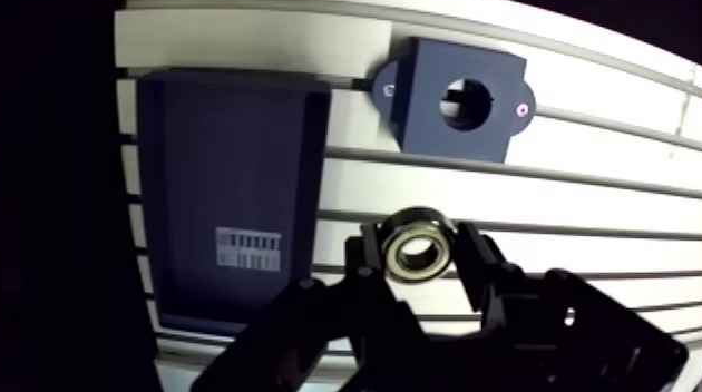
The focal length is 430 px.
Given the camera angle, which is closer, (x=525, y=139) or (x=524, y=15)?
(x=524, y=15)

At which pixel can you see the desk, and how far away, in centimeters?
[608,217], 34.0 centimeters

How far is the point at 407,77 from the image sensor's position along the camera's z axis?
0.851 feet

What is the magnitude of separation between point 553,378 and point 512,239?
0.280 m

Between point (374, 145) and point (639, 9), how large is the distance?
24.3 cm

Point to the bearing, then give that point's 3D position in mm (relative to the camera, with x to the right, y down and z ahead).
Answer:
(419,255), at (29, 26, 182)

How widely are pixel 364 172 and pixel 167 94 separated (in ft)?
0.493

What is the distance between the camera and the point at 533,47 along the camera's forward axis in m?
0.272

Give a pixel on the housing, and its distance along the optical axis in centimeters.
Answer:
(462, 99), 28.4 centimeters

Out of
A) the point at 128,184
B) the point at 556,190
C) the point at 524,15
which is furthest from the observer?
the point at 556,190

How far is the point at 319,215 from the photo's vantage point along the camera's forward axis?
32.8cm

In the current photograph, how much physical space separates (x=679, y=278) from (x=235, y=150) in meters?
0.494

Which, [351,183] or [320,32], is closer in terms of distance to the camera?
[320,32]

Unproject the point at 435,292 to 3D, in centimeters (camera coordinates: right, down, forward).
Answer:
(7.3, 8.4, 36.3)

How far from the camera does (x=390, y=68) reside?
26.6 centimetres

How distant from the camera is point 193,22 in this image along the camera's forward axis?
0.253m

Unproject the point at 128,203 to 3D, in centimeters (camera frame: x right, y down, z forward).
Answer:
(-17.7, 0.6, 30.9)

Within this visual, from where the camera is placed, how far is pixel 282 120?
0.920 feet

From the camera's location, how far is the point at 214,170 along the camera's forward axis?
0.294 metres

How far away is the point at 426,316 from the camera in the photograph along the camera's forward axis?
379 mm
